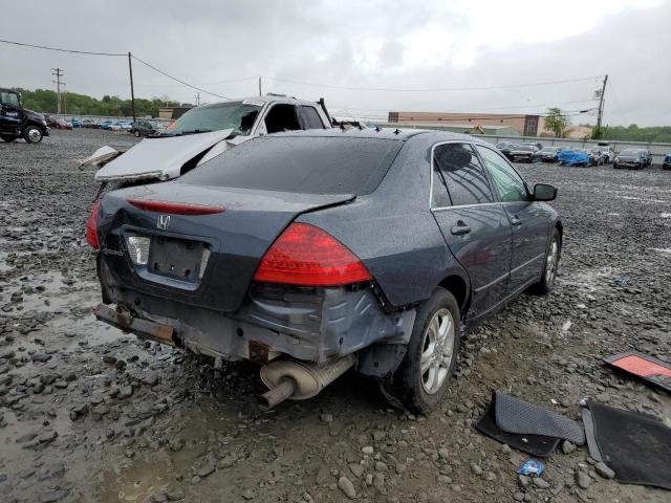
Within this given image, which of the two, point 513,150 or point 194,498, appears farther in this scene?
point 513,150

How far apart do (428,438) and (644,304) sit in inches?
142

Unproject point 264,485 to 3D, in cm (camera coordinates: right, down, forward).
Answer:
(-33, 110, 233)

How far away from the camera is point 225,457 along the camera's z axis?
250 cm

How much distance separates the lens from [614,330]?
4383mm

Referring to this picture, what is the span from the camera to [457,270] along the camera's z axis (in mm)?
2971

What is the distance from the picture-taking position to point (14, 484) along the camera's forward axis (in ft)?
7.43

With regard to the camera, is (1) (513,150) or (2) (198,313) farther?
(1) (513,150)

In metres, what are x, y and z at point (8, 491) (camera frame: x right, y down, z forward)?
(-1.46, 1.08, 2.22)

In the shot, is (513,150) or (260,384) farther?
(513,150)

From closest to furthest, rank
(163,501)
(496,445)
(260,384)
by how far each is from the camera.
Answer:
(163,501) → (496,445) → (260,384)

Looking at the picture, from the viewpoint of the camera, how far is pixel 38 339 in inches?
147

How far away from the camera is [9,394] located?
2996 millimetres

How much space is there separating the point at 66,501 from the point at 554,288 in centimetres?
495

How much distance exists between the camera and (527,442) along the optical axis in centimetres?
271

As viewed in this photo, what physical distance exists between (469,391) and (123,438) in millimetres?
2082

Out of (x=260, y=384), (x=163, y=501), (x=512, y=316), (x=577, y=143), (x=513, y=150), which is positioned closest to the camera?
(x=163, y=501)

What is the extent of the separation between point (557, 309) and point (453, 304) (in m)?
2.36

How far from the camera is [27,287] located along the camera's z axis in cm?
480

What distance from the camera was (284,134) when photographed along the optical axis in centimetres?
366

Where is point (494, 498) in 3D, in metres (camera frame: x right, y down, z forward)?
(0.74, 1.16, 2.32)

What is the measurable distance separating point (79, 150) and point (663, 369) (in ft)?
88.0

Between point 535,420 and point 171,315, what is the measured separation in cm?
215
